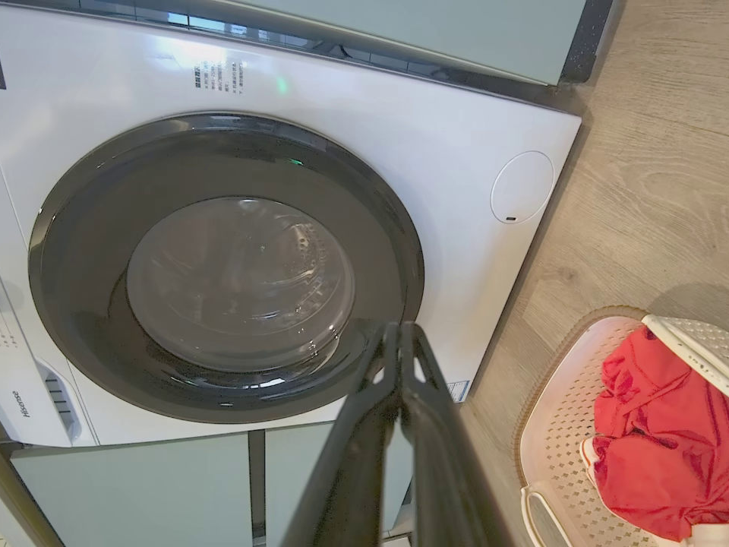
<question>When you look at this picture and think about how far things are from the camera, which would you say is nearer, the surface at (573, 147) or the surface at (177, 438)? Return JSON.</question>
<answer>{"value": "surface at (573, 147)"}</answer>
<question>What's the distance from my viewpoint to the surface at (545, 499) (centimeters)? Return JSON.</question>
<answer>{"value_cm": 44.1}</answer>
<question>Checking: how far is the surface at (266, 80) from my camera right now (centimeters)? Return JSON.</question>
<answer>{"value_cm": 40.2}</answer>
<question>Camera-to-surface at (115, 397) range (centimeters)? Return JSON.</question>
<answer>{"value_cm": 58.0}</answer>
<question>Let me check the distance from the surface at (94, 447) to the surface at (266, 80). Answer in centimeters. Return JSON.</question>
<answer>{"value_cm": 64.3}</answer>
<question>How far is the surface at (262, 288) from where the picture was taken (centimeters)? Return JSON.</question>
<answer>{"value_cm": 55.9}</answer>
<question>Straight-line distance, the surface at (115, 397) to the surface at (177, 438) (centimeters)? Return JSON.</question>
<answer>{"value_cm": 14.1}</answer>
